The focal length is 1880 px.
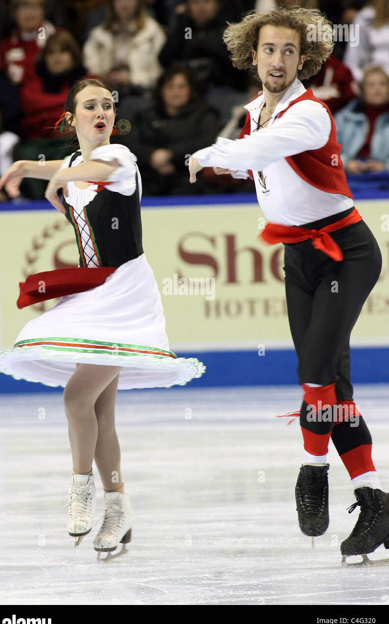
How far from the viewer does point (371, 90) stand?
13.2m

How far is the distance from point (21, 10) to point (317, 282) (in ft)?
32.0

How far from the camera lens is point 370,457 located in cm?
548

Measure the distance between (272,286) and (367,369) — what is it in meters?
0.84

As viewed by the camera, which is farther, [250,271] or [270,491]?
[250,271]

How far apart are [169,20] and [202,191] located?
287 centimetres

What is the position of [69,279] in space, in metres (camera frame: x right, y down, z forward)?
(-0.37, -0.10, 5.62)

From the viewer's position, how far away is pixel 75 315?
5511 millimetres

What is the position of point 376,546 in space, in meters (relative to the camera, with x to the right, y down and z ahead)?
(0.51, 0.66, 5.29)

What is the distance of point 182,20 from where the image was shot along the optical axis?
14.6 metres

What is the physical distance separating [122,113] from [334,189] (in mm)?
8555

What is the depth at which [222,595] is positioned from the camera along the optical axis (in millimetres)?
4618

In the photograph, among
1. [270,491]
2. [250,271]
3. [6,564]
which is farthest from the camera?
[250,271]

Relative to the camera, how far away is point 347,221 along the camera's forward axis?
5.43 metres

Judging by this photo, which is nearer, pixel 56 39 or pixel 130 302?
pixel 130 302

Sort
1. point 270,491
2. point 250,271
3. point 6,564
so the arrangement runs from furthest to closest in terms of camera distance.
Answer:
point 250,271, point 270,491, point 6,564

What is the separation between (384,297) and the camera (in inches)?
481

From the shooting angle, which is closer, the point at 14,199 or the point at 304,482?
the point at 304,482

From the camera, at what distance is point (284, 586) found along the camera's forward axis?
190 inches

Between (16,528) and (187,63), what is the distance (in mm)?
8468

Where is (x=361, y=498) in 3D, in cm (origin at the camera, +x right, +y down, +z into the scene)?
(48, 54, 543)

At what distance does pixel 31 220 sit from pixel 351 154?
7.68 feet

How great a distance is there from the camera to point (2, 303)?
1259 cm
